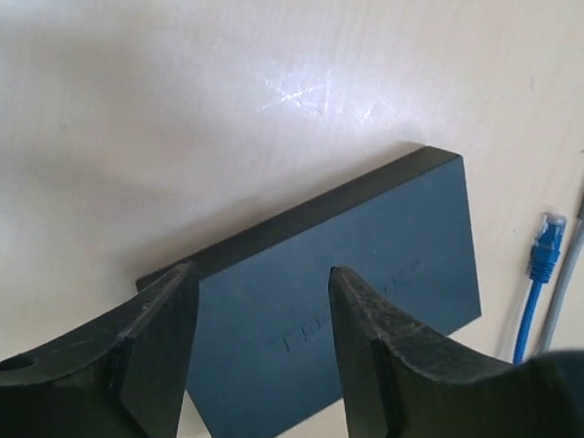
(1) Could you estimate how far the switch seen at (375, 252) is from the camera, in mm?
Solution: Its depth is about 222 mm.
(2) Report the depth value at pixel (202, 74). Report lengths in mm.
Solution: Its depth is about 188 mm.
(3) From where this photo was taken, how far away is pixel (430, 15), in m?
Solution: That's 0.221 m.
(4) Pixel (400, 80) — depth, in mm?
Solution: 226 mm.
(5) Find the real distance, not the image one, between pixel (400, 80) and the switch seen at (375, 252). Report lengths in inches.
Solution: They're about 3.3 in apart.
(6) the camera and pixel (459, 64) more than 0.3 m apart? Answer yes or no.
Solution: no
